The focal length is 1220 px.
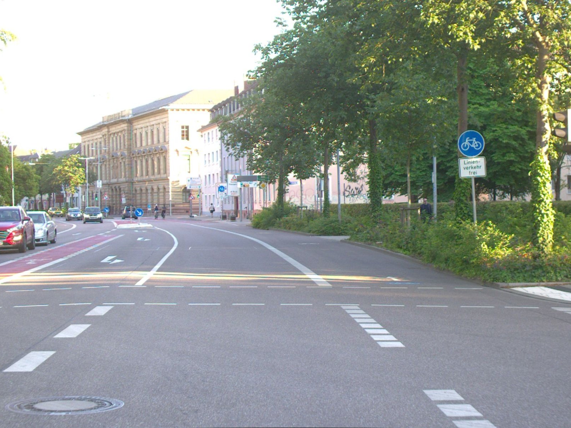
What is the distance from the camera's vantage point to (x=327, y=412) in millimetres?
8847

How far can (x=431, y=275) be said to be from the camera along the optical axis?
87.9ft

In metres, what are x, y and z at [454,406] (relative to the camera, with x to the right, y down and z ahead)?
(1.27, 1.43, 9.17)

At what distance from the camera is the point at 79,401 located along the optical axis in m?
9.45

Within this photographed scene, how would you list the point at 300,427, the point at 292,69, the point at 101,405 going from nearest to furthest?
the point at 300,427, the point at 101,405, the point at 292,69

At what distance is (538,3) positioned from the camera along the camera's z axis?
22457mm

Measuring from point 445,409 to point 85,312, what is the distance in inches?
355

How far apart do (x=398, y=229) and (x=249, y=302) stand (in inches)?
867

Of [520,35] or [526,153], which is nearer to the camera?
[520,35]

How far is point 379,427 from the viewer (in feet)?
27.4

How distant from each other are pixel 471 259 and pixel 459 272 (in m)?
1.24

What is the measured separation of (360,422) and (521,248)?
741 inches

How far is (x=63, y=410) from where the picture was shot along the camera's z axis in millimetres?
8862

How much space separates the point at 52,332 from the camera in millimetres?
14546

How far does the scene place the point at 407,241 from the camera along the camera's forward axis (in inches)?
1445

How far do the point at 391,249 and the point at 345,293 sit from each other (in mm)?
17660

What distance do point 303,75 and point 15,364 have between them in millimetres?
35148

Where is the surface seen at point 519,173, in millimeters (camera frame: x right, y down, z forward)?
(13267, -2288, 69490)

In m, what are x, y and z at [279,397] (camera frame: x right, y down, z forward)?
(-0.05, 1.41, 9.49)

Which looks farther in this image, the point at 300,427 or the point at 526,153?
the point at 526,153

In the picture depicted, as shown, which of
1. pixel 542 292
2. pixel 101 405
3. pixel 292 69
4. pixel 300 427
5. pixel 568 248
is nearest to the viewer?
pixel 300 427

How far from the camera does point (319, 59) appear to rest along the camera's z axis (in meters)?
44.2

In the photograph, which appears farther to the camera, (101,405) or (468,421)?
(101,405)
